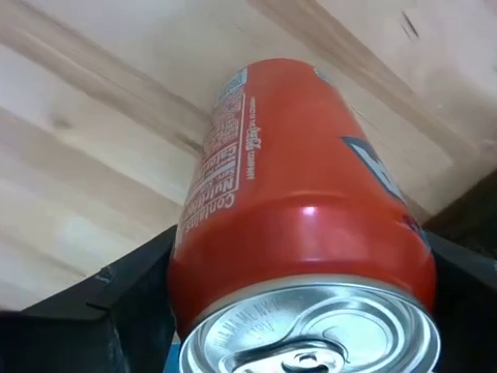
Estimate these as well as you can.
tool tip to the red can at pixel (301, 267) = 44 mm
